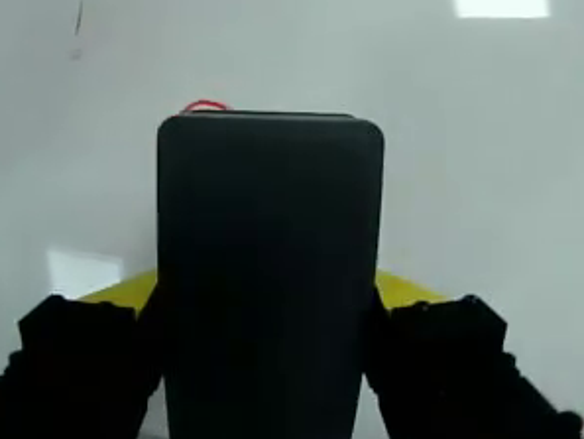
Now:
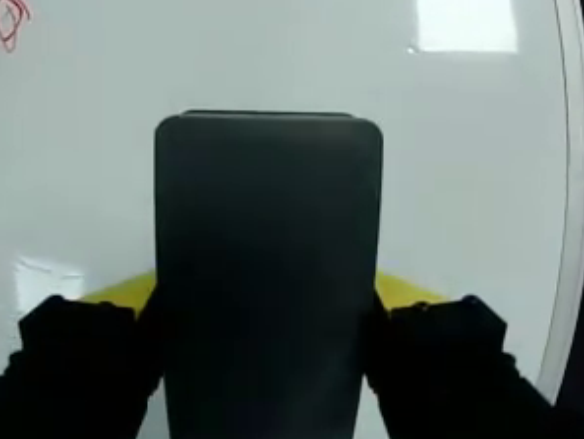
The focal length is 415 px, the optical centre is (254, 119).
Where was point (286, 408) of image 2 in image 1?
moved
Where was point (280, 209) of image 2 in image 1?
moved
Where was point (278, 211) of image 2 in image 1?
moved
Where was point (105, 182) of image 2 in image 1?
[498, 53]
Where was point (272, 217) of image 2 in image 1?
moved
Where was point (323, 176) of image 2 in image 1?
moved
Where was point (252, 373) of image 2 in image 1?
moved
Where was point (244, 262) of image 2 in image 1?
moved
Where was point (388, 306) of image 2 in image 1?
on the gripper
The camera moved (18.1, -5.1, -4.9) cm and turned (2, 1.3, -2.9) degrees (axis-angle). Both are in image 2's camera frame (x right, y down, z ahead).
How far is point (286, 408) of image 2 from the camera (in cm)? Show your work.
In image 1: it moved, so can't triangulate
Depth: about 8.3 cm
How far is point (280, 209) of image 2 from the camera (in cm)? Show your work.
In image 1: it moved, so can't triangulate
Depth: about 8.6 cm
